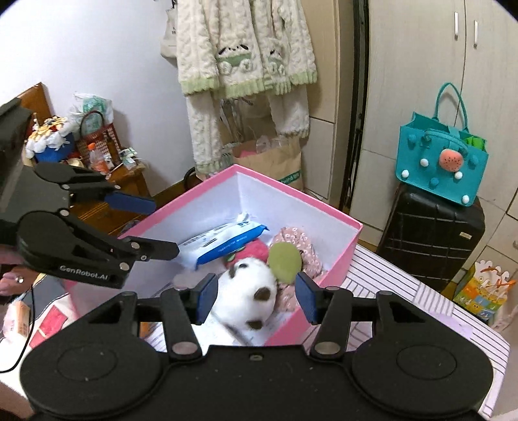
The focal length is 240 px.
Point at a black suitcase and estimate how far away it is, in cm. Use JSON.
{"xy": [430, 234], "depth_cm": 63.5}
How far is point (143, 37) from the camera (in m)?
0.851
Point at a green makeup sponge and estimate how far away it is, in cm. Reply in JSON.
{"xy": [285, 260], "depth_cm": 26.7}
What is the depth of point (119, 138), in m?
1.073
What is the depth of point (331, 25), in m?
0.681
